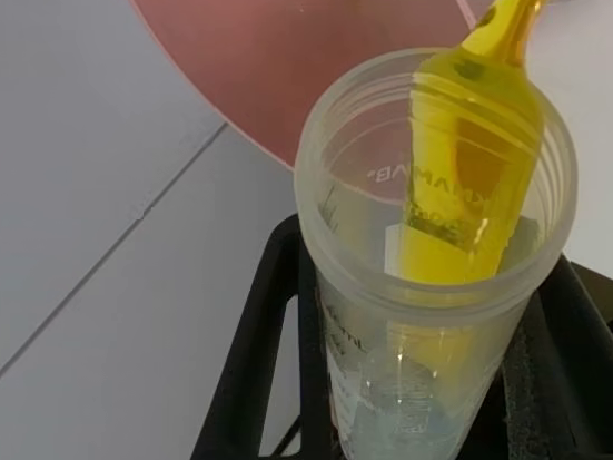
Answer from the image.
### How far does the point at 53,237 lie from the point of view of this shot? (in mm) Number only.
372

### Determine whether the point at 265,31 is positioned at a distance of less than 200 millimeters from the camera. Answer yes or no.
no

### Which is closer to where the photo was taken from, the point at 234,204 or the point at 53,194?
point at 53,194

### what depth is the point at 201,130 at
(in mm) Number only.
436

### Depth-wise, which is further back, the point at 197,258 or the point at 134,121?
point at 197,258

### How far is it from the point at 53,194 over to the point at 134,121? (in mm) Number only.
57

